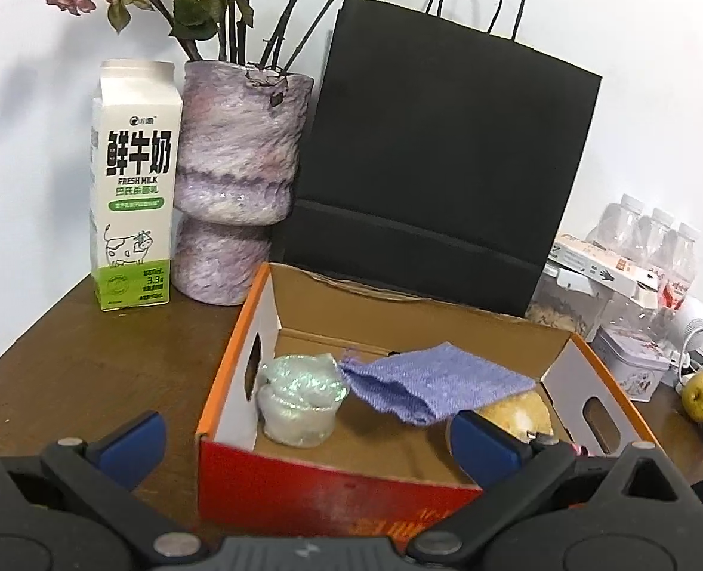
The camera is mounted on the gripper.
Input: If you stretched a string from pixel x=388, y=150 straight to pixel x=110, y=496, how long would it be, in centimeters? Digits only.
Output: 36.4
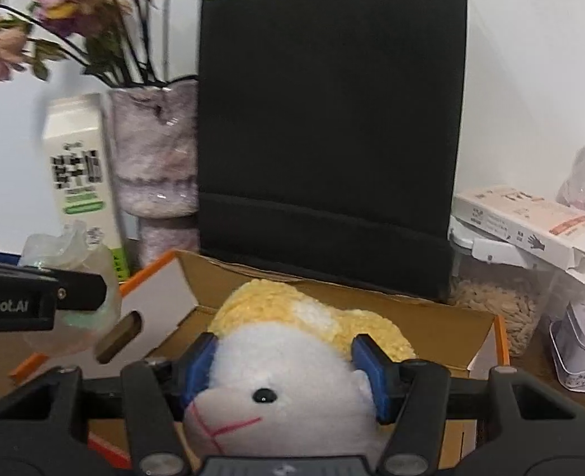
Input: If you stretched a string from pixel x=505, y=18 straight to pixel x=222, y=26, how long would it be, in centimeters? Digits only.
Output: 27.8
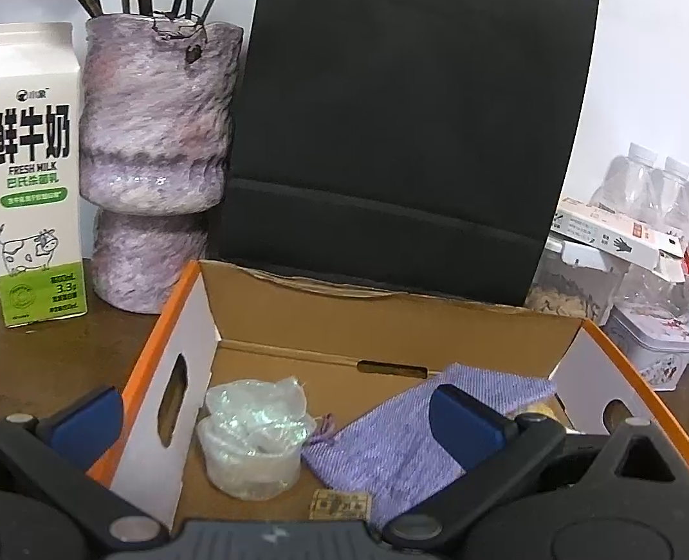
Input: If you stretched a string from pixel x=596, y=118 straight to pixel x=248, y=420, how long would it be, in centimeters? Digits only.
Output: 45.1
